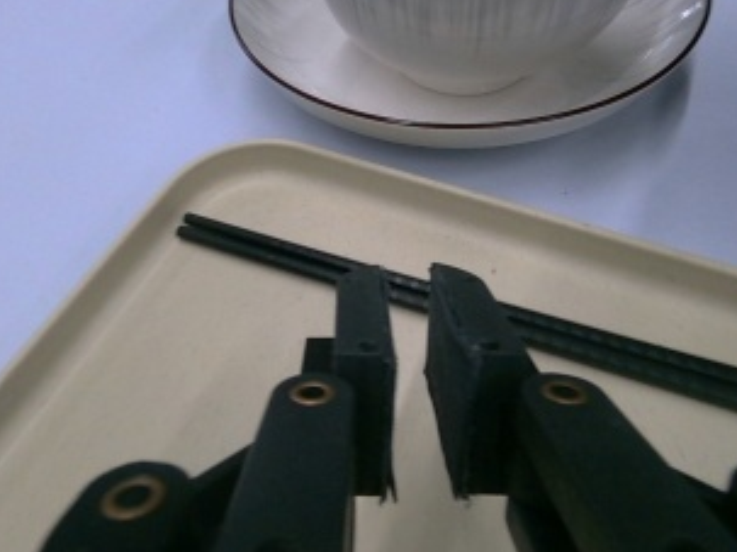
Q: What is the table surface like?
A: Pale bluish-white and plain
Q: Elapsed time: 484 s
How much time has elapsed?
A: 484 s
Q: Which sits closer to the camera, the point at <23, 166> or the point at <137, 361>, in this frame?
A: The point at <137, 361>.
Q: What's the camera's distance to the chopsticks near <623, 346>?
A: 5.7 inches.
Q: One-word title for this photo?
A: Tableware
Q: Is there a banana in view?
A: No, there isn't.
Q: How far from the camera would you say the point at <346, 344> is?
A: 3.0 inches.
